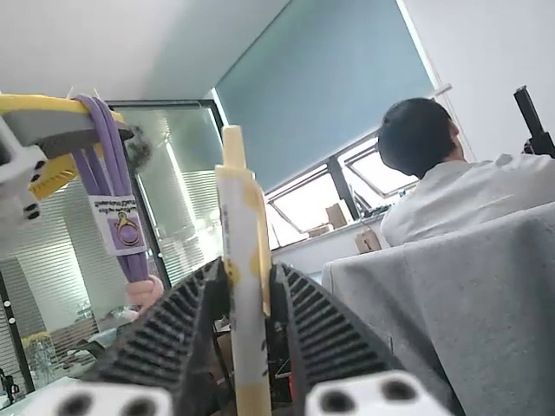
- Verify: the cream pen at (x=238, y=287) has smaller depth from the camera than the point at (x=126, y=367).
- No.
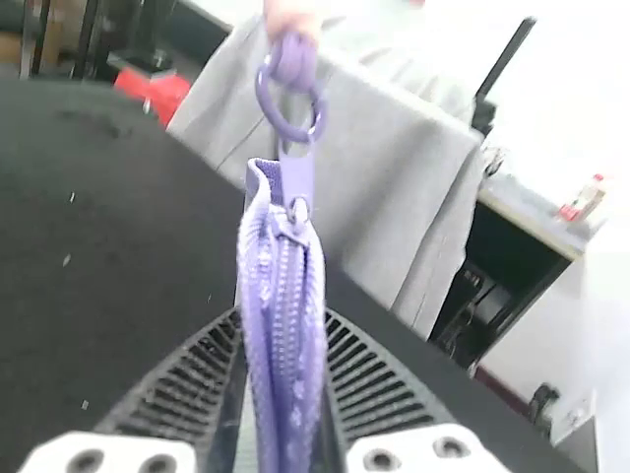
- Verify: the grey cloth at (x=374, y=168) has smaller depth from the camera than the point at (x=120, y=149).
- No.
